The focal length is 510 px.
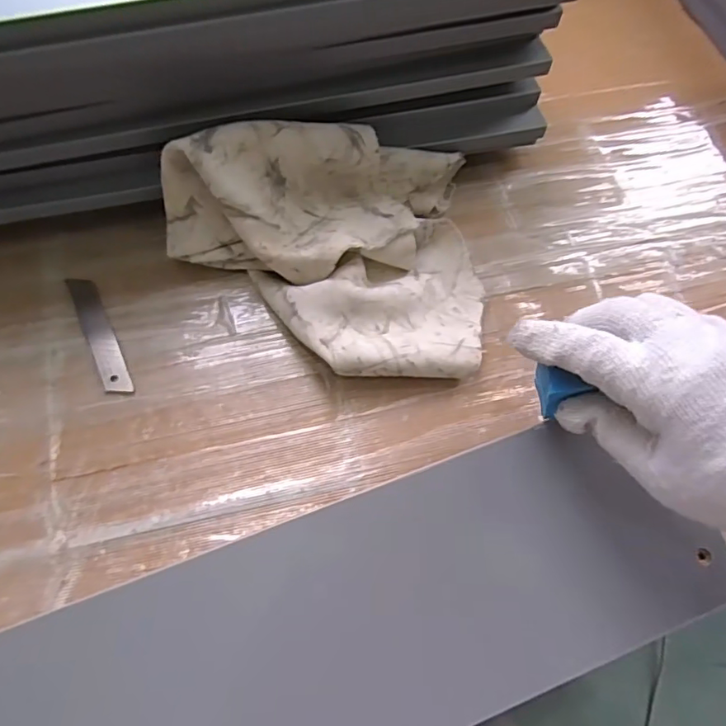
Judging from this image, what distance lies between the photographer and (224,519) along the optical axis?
30.3 cm

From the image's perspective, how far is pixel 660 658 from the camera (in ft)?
3.267

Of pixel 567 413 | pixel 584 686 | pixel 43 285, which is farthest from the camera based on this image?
pixel 584 686

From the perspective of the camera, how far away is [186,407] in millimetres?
327

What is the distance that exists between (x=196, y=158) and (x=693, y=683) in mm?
1179

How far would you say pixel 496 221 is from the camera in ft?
1.290

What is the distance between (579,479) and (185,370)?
25.5 centimetres

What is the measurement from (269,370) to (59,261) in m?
0.176

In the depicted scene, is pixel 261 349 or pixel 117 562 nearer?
pixel 117 562

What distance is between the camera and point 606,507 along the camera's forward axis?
0.292 m

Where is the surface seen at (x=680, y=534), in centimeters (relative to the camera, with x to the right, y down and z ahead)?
(18.2, 9.8, 29.1)

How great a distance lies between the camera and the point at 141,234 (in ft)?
1.219

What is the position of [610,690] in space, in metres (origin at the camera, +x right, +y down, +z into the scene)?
(0.482, 0.636, 0.986)

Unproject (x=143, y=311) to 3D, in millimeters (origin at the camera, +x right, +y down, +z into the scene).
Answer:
(-155, -36, 357)

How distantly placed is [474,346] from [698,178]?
10.46 inches

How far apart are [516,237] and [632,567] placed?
0.777ft

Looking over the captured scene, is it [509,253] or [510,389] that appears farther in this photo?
[509,253]

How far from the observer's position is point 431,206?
390 millimetres

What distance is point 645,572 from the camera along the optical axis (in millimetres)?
284

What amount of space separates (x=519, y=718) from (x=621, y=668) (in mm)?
228

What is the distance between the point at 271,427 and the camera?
32.6 centimetres

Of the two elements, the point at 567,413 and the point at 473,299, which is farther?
the point at 473,299

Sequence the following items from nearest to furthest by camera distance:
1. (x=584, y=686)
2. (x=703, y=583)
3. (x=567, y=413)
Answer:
(x=567, y=413)
(x=703, y=583)
(x=584, y=686)
